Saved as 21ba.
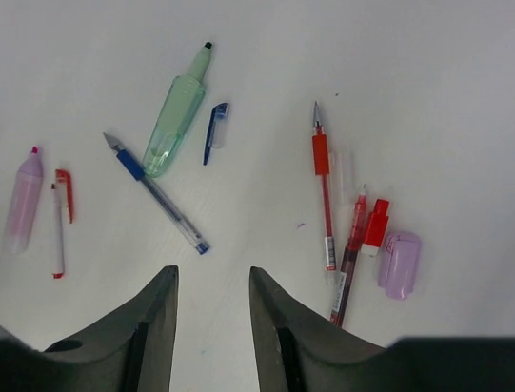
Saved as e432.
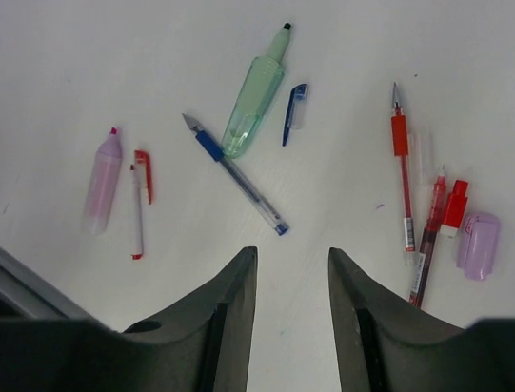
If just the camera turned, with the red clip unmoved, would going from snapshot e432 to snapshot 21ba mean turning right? yes
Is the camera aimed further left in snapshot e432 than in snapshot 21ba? yes
